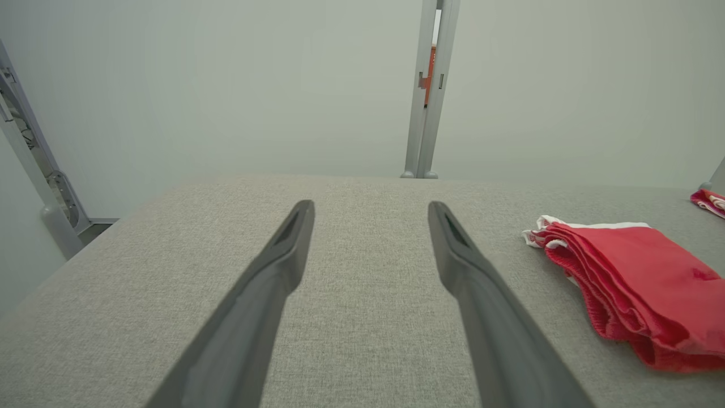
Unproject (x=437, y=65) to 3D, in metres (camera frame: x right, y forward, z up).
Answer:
(0.180, 0.658, 0.310)

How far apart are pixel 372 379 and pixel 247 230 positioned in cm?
21.1

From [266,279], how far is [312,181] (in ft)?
1.231

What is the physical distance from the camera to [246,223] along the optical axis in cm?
33.3

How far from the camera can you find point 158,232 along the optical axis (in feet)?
1.063

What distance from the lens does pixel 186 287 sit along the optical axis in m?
0.249

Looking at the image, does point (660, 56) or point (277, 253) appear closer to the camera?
point (277, 253)

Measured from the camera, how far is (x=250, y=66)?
64.5cm

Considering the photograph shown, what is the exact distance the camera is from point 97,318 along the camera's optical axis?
0.221 metres

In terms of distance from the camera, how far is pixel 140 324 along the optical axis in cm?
21.6

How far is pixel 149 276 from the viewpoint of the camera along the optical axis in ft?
0.852

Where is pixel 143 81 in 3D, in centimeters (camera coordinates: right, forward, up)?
(-53.3, 65.2, 27.4)

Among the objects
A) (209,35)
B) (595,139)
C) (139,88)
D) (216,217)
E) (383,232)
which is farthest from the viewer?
(595,139)

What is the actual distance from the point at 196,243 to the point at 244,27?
1.741 feet

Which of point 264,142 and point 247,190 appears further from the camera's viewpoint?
point 264,142

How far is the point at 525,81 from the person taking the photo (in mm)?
675

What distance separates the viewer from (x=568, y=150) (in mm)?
766

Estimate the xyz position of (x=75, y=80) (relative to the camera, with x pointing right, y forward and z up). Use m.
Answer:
(-0.707, 0.641, 0.280)

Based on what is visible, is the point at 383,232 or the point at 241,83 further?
the point at 241,83

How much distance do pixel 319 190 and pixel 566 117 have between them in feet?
2.325

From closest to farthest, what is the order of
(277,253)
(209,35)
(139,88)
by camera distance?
(277,253) → (209,35) → (139,88)

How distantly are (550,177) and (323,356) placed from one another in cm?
85.5

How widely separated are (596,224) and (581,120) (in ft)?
1.729
